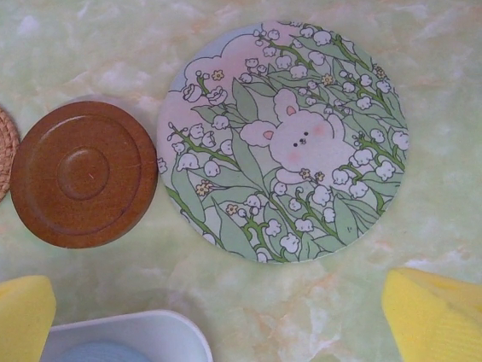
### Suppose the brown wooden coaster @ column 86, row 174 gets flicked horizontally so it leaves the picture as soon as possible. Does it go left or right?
left

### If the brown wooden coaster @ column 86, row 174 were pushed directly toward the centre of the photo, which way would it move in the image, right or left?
right

